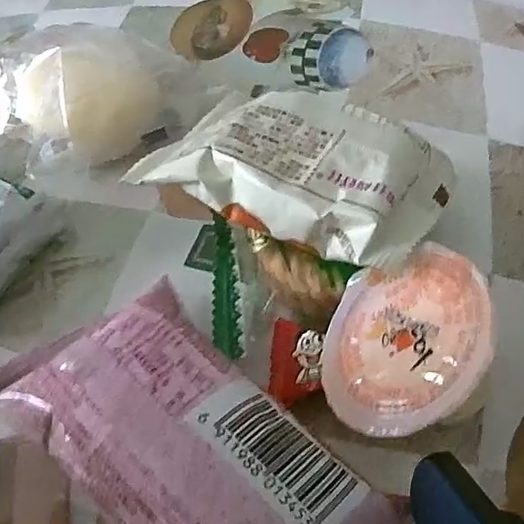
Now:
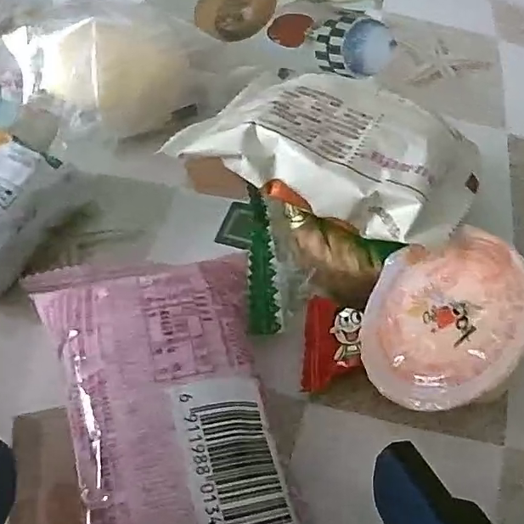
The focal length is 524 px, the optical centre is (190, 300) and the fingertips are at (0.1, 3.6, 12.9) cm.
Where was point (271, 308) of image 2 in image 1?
[234, 333]
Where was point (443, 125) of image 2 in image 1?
[410, 137]
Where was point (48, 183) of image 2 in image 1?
[19, 214]
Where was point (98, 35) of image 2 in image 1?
[65, 65]
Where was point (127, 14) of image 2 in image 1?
[96, 42]
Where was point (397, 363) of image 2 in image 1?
[355, 387]
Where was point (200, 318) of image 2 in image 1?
[162, 346]
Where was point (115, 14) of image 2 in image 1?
[84, 42]
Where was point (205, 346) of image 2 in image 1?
[168, 373]
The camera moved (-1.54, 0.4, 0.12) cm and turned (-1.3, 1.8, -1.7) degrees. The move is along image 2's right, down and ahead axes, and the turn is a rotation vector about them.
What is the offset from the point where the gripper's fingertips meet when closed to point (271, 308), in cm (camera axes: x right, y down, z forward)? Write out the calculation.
Match in image 1: (234, 333)
Lens distortion: small
Corrected for the turn = (234, 333) rotated by (1.3, -1.8, 1.7) degrees = (217, 322)
Parallax in x = 217 - 271 = -54 px
Pixels from centre = 217 - 190 = 27 px
Depth = (focal length × move right - pixels from centre × move ahead) / parallax = (524 × (-1.54) - 27 × 0.12) / (-54) = (-806.96 - 3.24) / (-54) = -810.2 / (-54) = 15.0 cm
Right of the camera = (x - centre x) × depth / focal length = (271 - 190) × 15.0 / 524 = 2.3 cm
Down from the camera = (y - centre y) × depth / focal length = (308 - 300) × 15.0 / 524 = 0.2 cm
Offset = (right, down, depth) - fingertips = (2.3, 0.2, 15.0) - (0.1, 3.6, 12.9) = (2.2, -3.4, 2.1) cm
Between the fingers? no
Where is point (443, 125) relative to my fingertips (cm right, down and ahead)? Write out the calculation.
Match in image 1: (410, 137)
Lens distortion: too large to triangulate
Depth by eye ≈ 13.9 cm
Right of the camera ≈ 7.7 cm
Down from the camera ≈ -5.3 cm
Offset = (right, down, depth) - fingertips = (7.7, -5.3, 13.9) - (0.1, 3.6, 12.9) = (7.6, -8.9, 1.0) cm
Between the fingers? no
